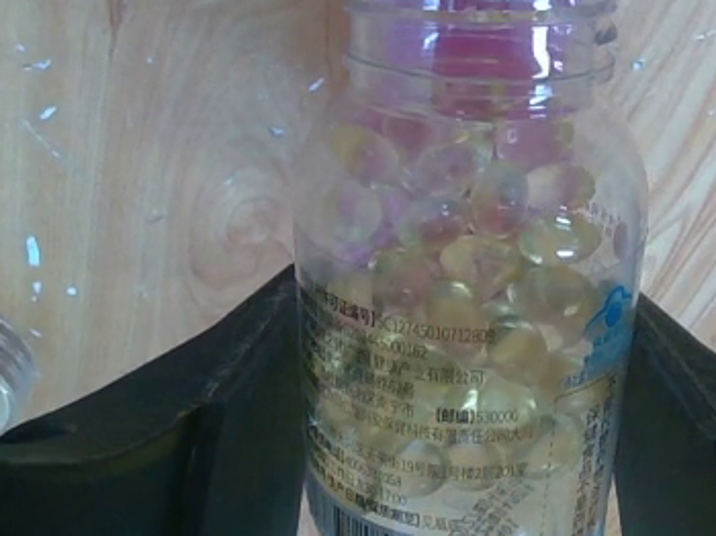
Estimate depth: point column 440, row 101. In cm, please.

10.0

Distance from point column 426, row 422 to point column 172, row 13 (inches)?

3.6

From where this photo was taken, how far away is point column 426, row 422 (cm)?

10.9

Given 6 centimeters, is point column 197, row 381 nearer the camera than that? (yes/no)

No.

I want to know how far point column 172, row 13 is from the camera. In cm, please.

15.2

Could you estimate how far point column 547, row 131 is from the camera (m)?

0.100

